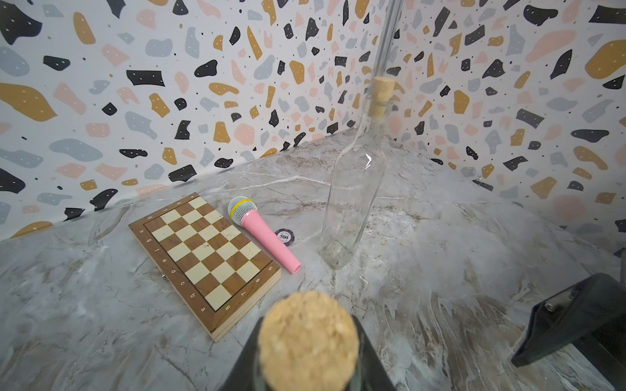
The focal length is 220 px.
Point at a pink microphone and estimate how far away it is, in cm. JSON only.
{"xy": [246, 217], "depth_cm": 39.1}
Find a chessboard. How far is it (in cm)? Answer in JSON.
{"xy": [220, 273], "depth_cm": 31.9}
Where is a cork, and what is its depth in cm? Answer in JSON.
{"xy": [383, 84], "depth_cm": 21.5}
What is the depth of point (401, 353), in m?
0.30
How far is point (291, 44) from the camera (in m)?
0.52
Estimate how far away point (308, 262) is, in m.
0.39
